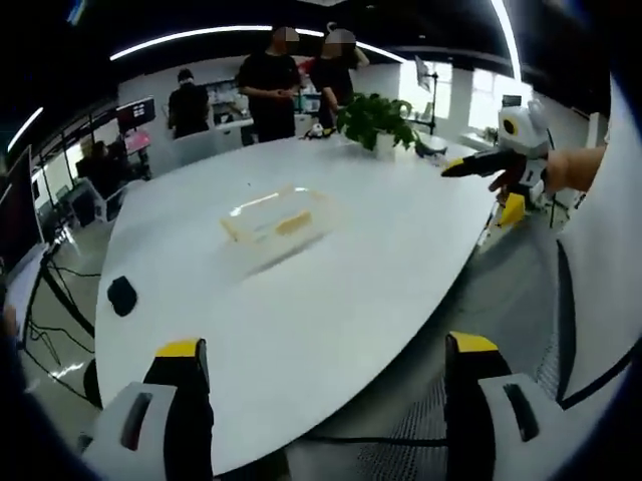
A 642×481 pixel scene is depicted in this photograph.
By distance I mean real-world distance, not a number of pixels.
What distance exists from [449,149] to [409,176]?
0.821 m

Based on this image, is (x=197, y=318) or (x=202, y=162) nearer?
(x=197, y=318)

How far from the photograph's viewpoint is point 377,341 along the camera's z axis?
0.796 ft

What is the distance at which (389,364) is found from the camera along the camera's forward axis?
0.718ft

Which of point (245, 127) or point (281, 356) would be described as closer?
point (281, 356)

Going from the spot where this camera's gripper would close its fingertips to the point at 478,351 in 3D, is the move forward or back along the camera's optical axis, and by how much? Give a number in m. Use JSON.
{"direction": "back", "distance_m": 0.055}

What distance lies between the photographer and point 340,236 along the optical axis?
0.410 meters

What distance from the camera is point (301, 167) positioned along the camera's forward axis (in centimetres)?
73.7

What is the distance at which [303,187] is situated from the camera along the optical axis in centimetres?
59.1

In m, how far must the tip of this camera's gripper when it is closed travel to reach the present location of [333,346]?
0.139

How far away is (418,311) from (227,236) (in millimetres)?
383

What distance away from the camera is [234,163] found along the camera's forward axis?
82.6cm

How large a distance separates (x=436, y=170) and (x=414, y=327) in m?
0.753

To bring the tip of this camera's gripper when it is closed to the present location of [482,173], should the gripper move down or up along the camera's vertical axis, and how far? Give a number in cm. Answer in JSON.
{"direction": "up", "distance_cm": 16.1}

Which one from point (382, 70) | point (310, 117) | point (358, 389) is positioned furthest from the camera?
point (382, 70)

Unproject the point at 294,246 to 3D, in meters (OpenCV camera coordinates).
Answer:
(-0.058, 0.008, 0.388)

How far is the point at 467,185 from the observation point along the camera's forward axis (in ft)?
2.209

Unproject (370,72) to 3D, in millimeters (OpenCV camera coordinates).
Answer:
(1324, -5038, 4771)

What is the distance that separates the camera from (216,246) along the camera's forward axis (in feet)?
1.274

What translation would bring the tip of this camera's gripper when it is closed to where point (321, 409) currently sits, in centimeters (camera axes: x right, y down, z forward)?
(-0.3, 12.9, 5.1)

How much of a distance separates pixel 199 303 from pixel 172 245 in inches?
8.15

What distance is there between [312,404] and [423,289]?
234mm

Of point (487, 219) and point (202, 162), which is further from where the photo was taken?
point (202, 162)

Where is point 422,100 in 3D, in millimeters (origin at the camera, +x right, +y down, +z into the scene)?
(2579, -3763, 4342)

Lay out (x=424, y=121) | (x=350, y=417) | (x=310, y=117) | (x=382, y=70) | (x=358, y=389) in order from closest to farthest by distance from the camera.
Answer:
1. (x=350, y=417)
2. (x=358, y=389)
3. (x=424, y=121)
4. (x=310, y=117)
5. (x=382, y=70)

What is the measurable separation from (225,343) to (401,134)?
894 millimetres

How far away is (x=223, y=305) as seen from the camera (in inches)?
11.05
